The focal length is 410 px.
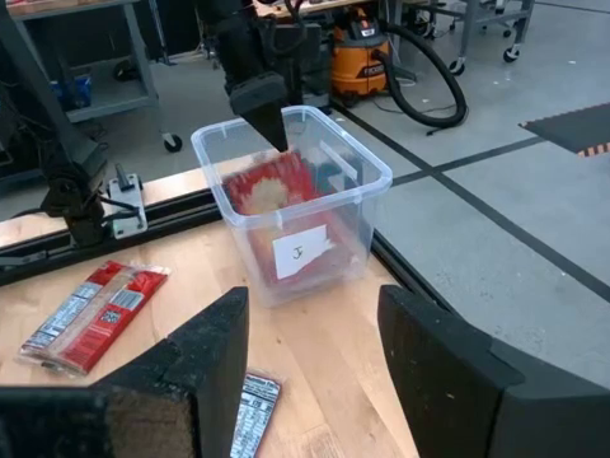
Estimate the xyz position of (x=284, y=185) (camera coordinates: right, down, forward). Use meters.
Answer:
(-0.025, -0.051, 0.478)

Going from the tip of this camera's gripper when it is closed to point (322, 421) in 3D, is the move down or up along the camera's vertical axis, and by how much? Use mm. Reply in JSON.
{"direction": "down", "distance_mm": 161}

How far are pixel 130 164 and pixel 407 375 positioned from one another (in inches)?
107.03

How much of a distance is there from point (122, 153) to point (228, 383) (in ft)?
9.512

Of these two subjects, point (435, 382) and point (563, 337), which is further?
point (563, 337)

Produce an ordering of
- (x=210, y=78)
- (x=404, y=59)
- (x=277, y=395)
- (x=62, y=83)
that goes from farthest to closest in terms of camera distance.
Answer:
(x=210, y=78) → (x=404, y=59) → (x=62, y=83) → (x=277, y=395)

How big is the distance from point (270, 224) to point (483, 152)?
93.07 inches

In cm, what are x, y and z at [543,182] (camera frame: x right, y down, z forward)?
(120.3, -23.5, 218.1)

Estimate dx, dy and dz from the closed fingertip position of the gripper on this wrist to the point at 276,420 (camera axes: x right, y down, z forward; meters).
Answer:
(-0.029, 0.162, 0.276)

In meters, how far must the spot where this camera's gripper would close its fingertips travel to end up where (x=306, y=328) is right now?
0.373

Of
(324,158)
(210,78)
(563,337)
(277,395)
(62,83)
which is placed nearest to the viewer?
(277,395)

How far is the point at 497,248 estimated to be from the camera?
5.956 feet

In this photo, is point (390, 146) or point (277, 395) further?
point (390, 146)

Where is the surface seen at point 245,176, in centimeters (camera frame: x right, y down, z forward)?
(-7.0, -6.2, 47.9)

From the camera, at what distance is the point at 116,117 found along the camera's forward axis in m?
3.175

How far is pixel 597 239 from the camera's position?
1.824 m

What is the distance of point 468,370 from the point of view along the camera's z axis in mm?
67

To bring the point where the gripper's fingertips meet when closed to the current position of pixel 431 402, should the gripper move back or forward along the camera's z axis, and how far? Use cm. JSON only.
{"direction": "back", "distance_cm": 3.0}

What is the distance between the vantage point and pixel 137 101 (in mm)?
2600

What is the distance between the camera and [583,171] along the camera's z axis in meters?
2.239

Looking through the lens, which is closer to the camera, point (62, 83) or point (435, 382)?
point (435, 382)

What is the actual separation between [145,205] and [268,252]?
0.345 metres

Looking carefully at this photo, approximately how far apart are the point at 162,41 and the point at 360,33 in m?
2.259

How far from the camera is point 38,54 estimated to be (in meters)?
2.228

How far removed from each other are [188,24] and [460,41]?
8.753 ft

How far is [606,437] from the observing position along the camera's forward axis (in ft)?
0.145

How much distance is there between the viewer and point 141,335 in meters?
0.473
